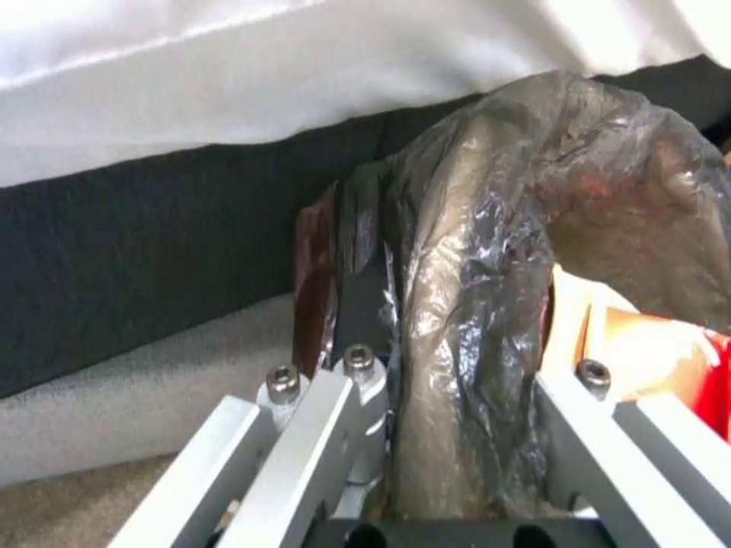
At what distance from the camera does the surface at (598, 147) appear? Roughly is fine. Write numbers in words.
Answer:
Fourteen centimetres
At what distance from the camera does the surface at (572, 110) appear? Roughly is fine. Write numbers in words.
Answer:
Fourteen centimetres
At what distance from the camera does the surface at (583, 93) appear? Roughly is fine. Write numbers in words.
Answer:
Fourteen centimetres
